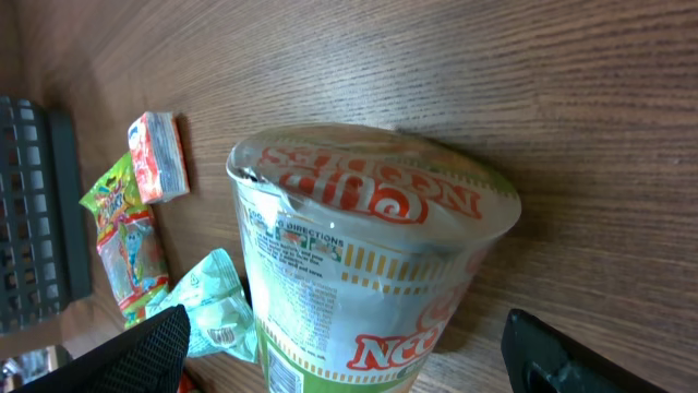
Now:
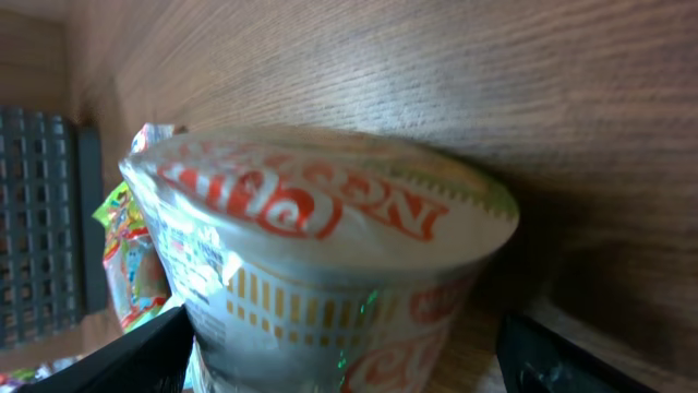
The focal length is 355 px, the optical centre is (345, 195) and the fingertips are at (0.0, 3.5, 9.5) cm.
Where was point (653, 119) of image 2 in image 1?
[596, 118]
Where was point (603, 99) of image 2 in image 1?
[563, 102]
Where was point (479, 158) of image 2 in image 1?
[470, 145]
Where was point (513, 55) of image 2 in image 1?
[498, 65]
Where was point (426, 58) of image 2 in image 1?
[427, 63]
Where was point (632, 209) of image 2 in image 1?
[580, 180]
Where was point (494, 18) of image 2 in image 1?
[483, 34]
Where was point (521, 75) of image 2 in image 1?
[504, 81]
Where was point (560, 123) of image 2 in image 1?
[532, 119]
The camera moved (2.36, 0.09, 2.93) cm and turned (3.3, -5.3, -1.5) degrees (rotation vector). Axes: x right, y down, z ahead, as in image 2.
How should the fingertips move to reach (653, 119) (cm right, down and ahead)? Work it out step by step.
Same point in image 1: (596, 118)
Lens distortion: small
With the camera's turn undone = (596, 118) rotated by (-3.3, 5.3, 1.5) degrees = (648, 142)
Shift in y = 142 - 119 = 23 px
Pixels from centre = 142 - 195 = -53 px
Depth = (focal length * move down - pixels from centre * move ahead) / shift = (355 * 0.09 - (-53) * 2.93) / 23 = (31.95 - (-155.29)) / 23 = 187.24 / 23 = 8.1 cm
Right of the camera ~ 7.2 cm
Down from the camera ~ -1.8 cm
Offset = (right, down, depth) - fingertips = (7.2, -1.8, 8.1) - (0.0, 3.5, 9.5) = (7.2, -5.3, -1.4) cm
Between the fingers? no
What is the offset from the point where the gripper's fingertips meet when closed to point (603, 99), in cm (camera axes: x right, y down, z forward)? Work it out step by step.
Same point in image 1: (563, 102)
Lens distortion: small
With the camera's turn undone = (563, 102) rotated by (-3.3, 5.3, 1.5) degrees = (610, 125)
Shift in y = 125 - 99 = 26 px
Pixels from centre = 125 - 195 = -70 px
Depth = (focal length * move down - pixels from centre * move ahead) / shift = (355 * 0.09 - (-70) * 2.93) / 26 = (31.95 - (-205.1)) / 26 = 237.05 / 26 = 9.1 cm
Right of the camera = (x - centre x) * depth / focal length = (603 - 345) * 9.1 / 355 = 6.6 cm
Down from the camera = (y - centre y) * depth / focal length = (99 - 195) * 9.1 / 355 = -2.5 cm
Offset = (right, down, depth) - fingertips = (6.6, -2.5, 9.1) - (0.0, 3.5, 9.5) = (6.6, -6.0, -0.4) cm
Between the fingers? no
